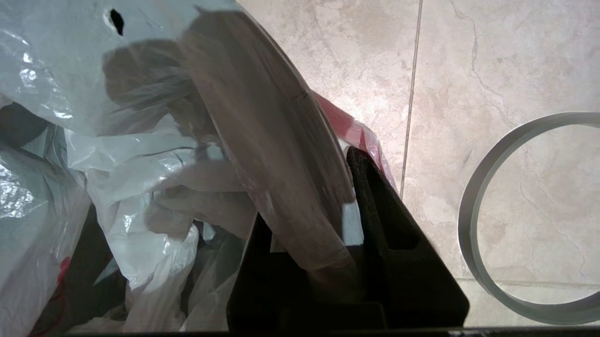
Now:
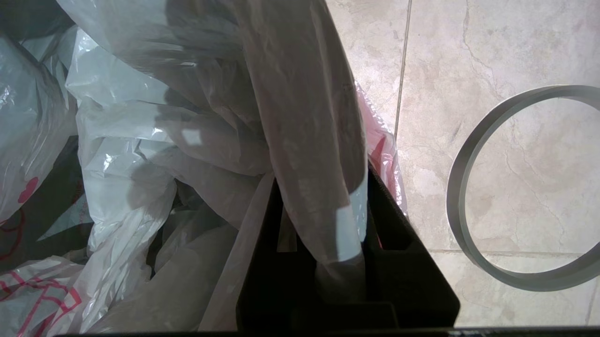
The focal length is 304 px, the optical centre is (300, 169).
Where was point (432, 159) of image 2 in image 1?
[442, 187]
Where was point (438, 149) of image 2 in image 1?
[448, 176]
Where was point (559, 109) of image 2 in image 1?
[574, 136]
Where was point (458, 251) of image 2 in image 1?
[471, 279]
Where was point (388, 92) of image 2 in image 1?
[397, 121]
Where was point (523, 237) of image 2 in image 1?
[540, 266]
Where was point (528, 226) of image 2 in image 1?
[545, 255]
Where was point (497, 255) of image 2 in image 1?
[513, 285]
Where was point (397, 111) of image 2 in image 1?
[406, 139]
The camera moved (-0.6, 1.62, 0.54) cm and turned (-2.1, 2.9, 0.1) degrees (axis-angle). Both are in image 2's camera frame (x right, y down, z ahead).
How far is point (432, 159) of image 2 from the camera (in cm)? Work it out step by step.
Same point in image 1: (442, 187)
Lens distortion: small
Without the rotation = (442, 187) rotated by (2.1, -2.9, -0.1) degrees = (424, 175)
Disparity in y = 175 - 159 = 16 px
Pixels from centre = 175 - 169 = 6 px
Depth = (focal length · move down - pixels from centre · move ahead) / disparity = (304 · 1.62 - 6 · 0.54) / 16 = (492.48 - 3.24) / 16 = 489.24 / 16 = 30.6 cm
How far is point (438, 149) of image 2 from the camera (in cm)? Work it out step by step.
Same point in image 1: (448, 176)
Lens distortion: small
Without the rotation = (448, 176) rotated by (2.1, -2.9, -0.1) degrees = (429, 165)
Disparity in y = 165 - 149 = 16 px
Pixels from centre = 165 - 169 = -4 px
Depth = (focal length · move down - pixels from centre · move ahead) / disparity = (304 · 1.62 - (-4) · 0.54) / 16 = (492.48 - (-2.16)) / 16 = 494.64 / 16 = 30.9 cm
